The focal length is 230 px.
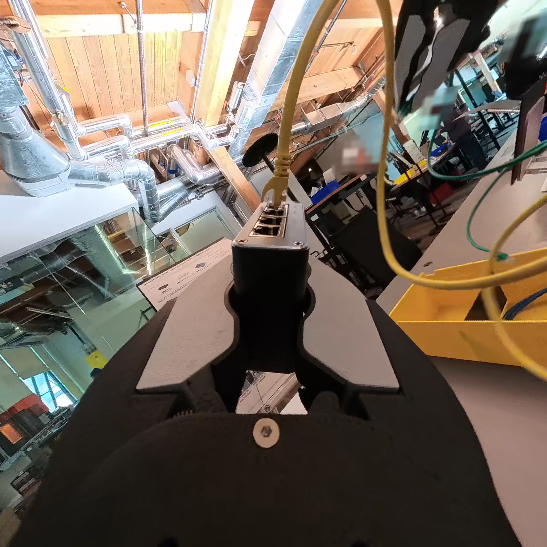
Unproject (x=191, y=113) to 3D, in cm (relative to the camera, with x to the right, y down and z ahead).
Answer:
(-104.3, -204.8, 293.2)

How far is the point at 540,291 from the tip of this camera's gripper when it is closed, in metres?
0.592

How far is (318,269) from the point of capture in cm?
11.1

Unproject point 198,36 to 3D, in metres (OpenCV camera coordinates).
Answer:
(-0.752, -2.368, 2.291)

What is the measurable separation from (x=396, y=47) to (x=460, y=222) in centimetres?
111.6

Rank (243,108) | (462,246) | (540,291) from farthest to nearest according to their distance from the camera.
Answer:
(243,108), (462,246), (540,291)

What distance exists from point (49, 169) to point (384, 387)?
2.954m

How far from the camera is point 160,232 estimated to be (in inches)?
153.11

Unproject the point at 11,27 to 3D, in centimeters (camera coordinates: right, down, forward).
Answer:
(-137.4, -128.8, 120.3)

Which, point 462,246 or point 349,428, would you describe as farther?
point 462,246

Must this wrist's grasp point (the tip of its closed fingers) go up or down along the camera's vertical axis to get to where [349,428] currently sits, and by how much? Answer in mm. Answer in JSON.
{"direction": "down", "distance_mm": 43}

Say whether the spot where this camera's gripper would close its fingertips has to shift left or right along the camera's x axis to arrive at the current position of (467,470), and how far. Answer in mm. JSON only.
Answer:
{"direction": "right", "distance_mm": 41}

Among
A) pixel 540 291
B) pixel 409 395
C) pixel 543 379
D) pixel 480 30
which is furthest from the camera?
pixel 540 291

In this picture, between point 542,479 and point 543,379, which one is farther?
point 543,379

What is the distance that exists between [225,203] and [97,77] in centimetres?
275.2

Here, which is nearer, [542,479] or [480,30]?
[480,30]

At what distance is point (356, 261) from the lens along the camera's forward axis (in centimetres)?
110.7

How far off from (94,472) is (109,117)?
319.2 centimetres

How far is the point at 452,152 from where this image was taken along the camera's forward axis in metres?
4.268

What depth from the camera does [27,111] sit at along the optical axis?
2.131 metres

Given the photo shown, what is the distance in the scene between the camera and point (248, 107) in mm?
2667

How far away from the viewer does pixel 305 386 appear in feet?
0.250

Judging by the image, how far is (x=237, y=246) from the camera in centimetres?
8.1

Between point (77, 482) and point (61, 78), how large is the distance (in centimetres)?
331.7

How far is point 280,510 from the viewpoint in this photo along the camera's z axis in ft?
0.131

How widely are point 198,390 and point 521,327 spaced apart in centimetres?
46.4

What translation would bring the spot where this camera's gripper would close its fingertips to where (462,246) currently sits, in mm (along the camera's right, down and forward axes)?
(728, -94, 741)
